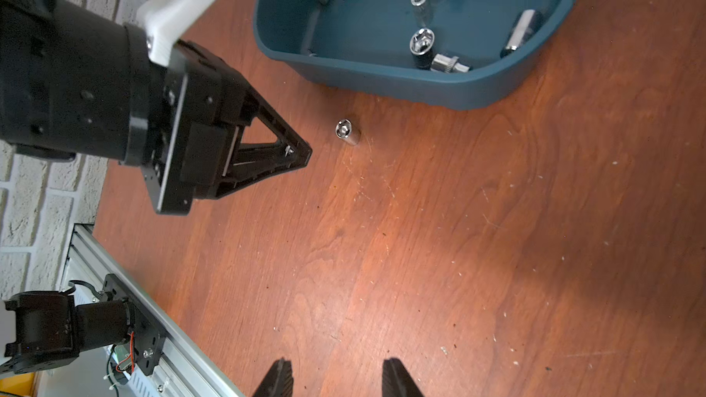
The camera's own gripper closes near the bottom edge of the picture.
1. How close are the fingertips to the short socket @ (349, 134), distance-wise?
Approximately 19.1 cm.
